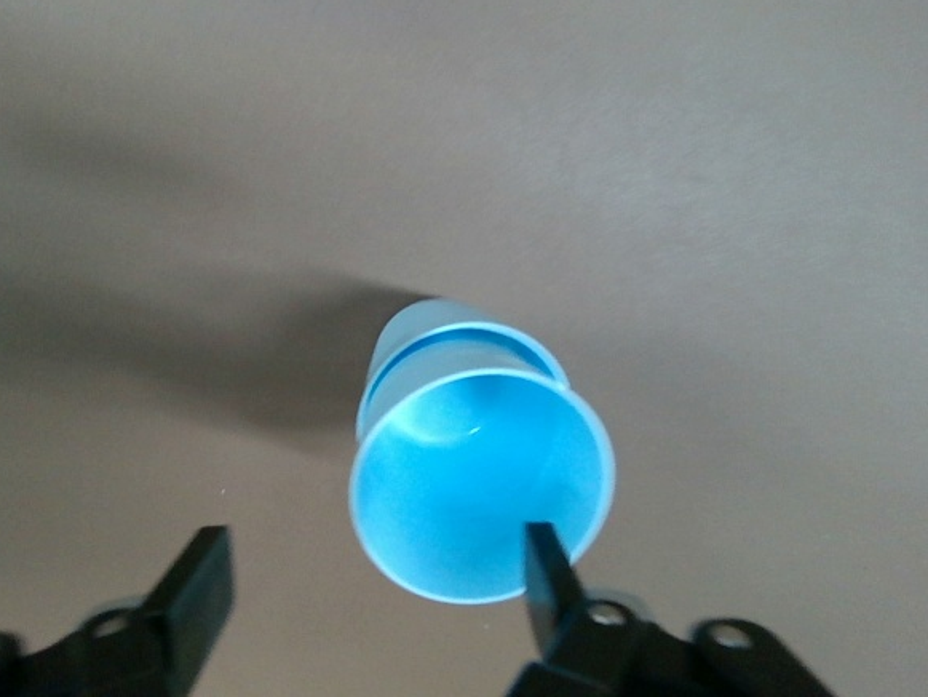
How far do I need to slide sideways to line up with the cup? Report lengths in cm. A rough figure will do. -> 4 to the right
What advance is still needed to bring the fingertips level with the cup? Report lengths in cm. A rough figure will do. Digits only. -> 10
